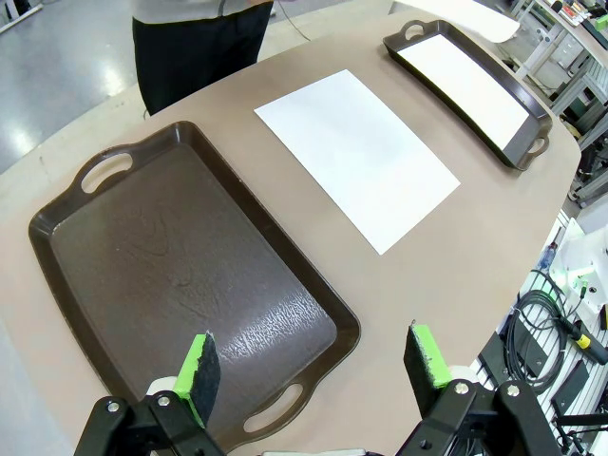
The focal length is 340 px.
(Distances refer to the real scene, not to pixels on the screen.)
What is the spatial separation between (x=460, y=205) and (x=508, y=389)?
19.32 inches

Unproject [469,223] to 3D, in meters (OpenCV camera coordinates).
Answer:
(0.275, -0.009, 0.516)

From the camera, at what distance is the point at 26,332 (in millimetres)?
336

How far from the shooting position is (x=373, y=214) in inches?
19.24

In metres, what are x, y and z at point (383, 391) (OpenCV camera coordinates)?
(0.104, 0.208, 0.396)

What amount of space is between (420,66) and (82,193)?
0.667 meters

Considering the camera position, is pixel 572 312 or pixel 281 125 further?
pixel 572 312

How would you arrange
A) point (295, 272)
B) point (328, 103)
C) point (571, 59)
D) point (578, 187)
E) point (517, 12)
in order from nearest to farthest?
point (295, 272)
point (328, 103)
point (578, 187)
point (571, 59)
point (517, 12)

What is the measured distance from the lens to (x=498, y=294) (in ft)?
1.566

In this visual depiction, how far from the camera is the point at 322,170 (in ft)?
1.643

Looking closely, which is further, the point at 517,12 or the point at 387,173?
the point at 517,12

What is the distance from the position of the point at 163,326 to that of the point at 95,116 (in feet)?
5.305

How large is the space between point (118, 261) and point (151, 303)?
0.072m

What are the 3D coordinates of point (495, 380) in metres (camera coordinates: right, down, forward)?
(0.385, 0.301, 0.559)

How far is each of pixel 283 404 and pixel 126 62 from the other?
6.692 feet

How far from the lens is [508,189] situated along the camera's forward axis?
0.564 meters

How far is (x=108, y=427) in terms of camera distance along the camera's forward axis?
0.074 meters

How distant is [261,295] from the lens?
1.354 feet

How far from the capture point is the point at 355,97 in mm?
572

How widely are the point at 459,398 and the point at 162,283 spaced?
380mm

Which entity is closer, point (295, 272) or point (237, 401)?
point (237, 401)

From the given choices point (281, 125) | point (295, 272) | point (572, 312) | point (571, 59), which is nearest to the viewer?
point (295, 272)

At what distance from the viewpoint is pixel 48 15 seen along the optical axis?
5.858 ft
